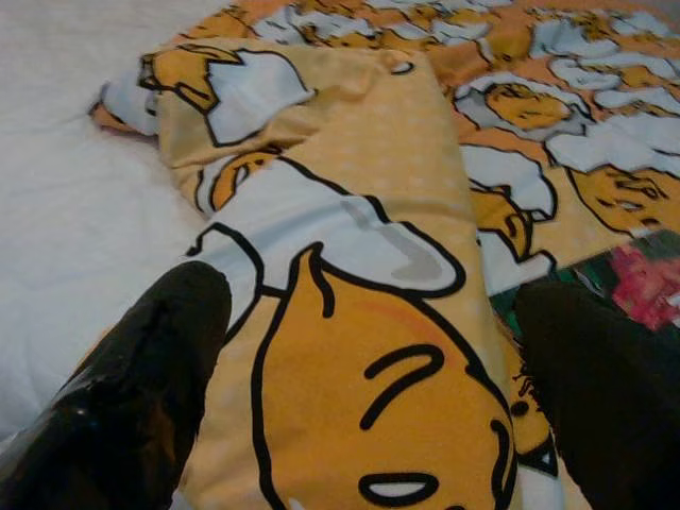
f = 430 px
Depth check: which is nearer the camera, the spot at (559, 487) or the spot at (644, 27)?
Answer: The spot at (559, 487)
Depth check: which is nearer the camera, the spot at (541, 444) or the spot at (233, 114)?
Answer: The spot at (541, 444)
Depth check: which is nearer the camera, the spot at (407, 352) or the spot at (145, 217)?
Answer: The spot at (407, 352)
